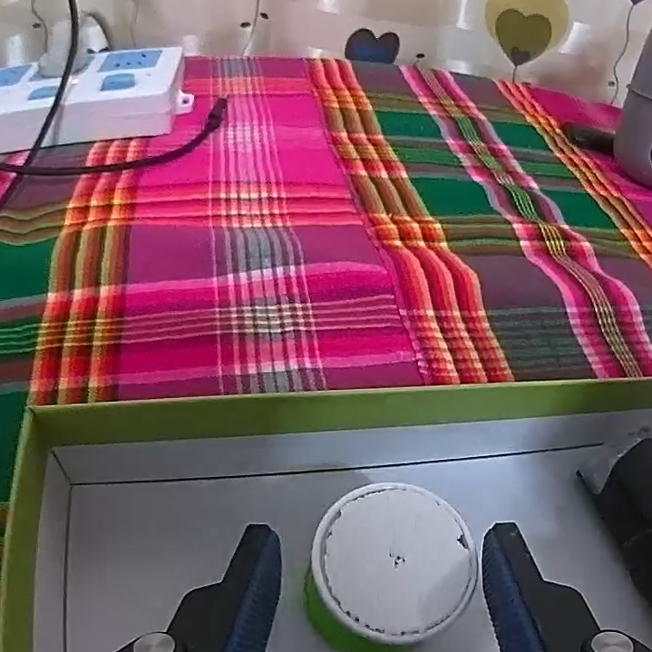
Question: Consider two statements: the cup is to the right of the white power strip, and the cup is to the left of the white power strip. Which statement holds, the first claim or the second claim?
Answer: The first claim

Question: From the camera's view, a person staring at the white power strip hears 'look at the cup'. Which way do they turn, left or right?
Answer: Right

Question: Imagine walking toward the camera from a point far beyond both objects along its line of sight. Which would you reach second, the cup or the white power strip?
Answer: The cup

